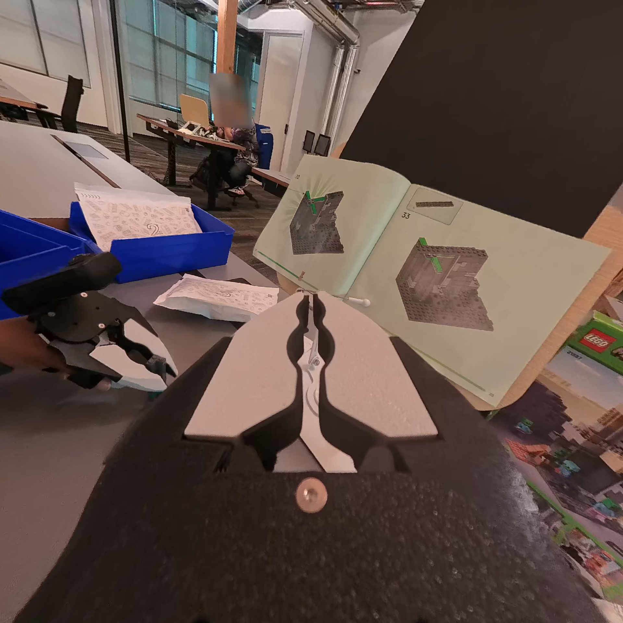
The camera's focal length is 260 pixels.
- Quick sanity check: the point at (440, 292) more than 70 cm out from the camera? Answer in JSON.
- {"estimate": false}
- Quick sanity check: the point at (340, 79) more than 980 cm out from the camera? Answer in JSON.
- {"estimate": false}
- Quick sanity check: the point at (594, 120) more than 60 cm out from the camera? Answer in JSON.
- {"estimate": false}
- Quick sanity check: the point at (465, 225) more than 48 cm out from the camera? Answer in JSON.
- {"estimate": false}
- Quick sanity check: the point at (180, 192) more than 900 cm out from the camera? Answer in JSON.
- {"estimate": false}
- Quick sanity check: the point at (580, 275) more than 60 cm out from the camera? Answer in JSON.
- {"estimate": false}
- Say the depth of the point at (149, 373). Give it in centimetres. Answer in JSON.
- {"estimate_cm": 31.8}
- How distant is the point at (580, 275) from the point at (149, 373) (centimetres)? Answer in JSON.
- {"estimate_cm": 46.4}
